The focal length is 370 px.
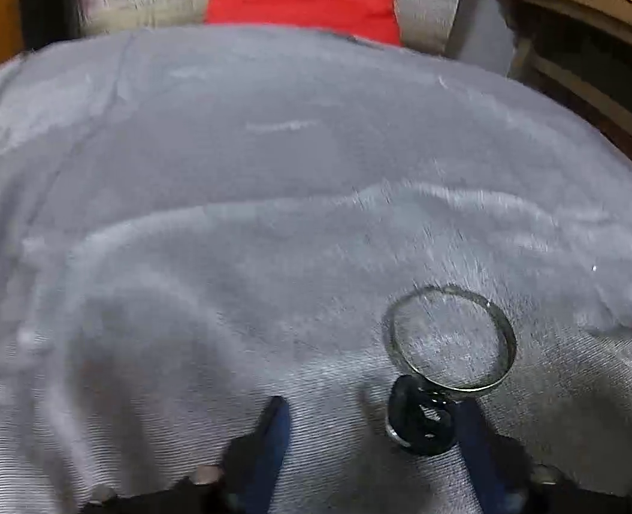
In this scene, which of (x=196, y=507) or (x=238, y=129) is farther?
(x=238, y=129)

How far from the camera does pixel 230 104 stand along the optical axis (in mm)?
356

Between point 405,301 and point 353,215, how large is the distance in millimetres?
67

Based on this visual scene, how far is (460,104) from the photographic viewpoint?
0.392m

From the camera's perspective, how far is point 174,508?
61 millimetres

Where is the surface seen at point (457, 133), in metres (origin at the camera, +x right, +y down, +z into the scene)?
(0.133, -0.125, 0.328)

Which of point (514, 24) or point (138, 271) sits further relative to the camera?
point (514, 24)

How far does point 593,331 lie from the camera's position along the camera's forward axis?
16.6cm

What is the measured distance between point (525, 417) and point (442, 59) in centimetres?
64.7

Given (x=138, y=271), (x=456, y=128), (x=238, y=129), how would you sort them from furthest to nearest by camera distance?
(x=456, y=128) → (x=238, y=129) → (x=138, y=271)

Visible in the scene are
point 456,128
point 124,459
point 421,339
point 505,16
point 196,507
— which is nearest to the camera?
point 196,507

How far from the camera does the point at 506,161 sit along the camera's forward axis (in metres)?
0.301

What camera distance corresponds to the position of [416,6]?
0.756 meters

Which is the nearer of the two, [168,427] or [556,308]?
[168,427]

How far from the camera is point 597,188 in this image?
0.295 metres

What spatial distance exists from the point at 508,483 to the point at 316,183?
0.692ft

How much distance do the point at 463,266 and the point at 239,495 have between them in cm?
16.6

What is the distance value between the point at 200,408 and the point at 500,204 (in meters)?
0.234

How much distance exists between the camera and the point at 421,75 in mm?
441

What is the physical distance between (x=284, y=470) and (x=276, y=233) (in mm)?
129

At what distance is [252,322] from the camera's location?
0.167 meters

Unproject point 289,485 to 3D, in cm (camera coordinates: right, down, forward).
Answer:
(-1.2, 8.3, 11.7)

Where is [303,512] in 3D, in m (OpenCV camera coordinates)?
(-0.008, 0.090, 0.109)
